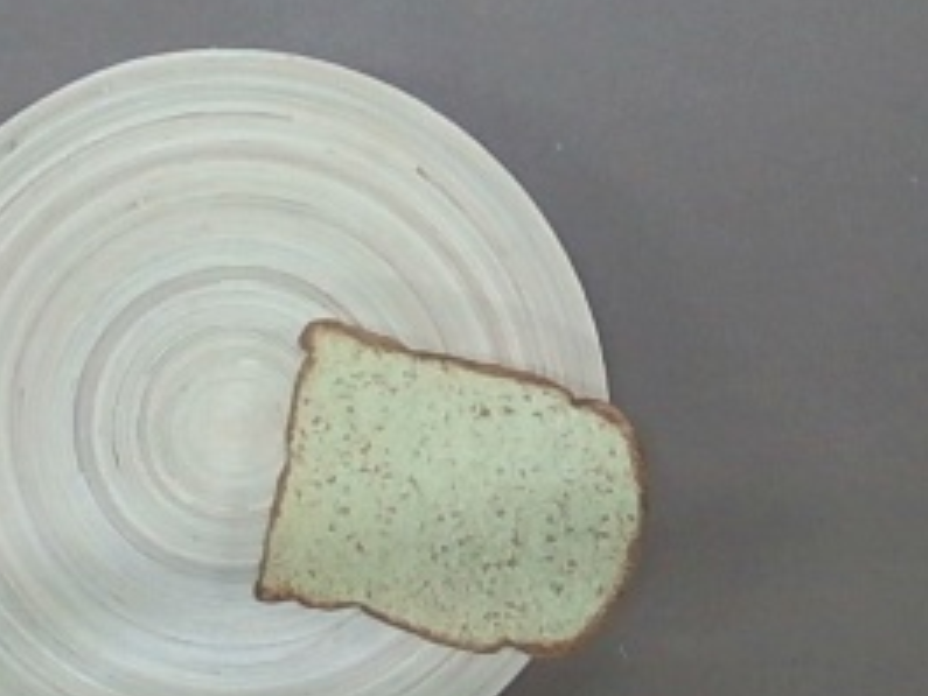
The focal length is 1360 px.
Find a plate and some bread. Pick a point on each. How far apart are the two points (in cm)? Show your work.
Plate: pixel (78, 351), depth ≈ 55.8 cm
Bread: pixel (460, 498), depth ≈ 52.6 cm
Gap across the image ≈ 16.3 cm
Depth gap = 55.8 - 52.6 = 3.2 cm
Straight-line distance = √(gap across the image² + depth gap²) = √(16.3² + 3.2²) = 16.6 cm
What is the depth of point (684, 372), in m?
0.56
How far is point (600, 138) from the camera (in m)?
0.56
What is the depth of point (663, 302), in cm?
56.1
